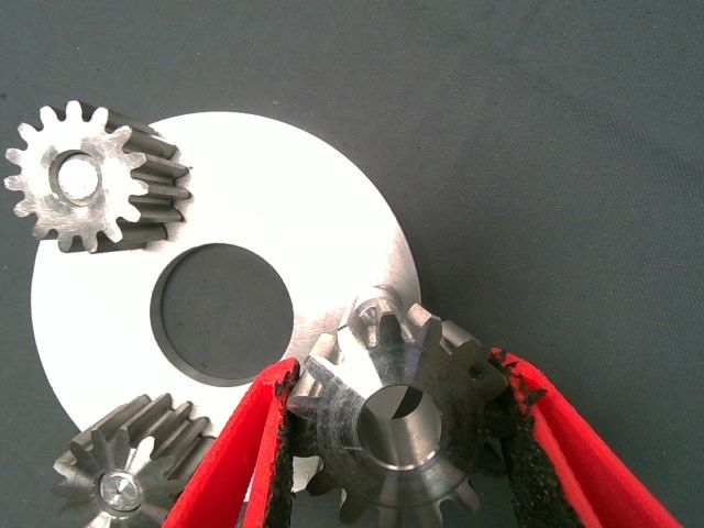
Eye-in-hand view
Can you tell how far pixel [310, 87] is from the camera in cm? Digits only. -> 14.3
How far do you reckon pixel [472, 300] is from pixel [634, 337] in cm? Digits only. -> 6.1
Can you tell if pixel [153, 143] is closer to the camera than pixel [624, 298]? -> Yes
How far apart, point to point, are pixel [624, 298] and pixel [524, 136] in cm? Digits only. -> 6.8
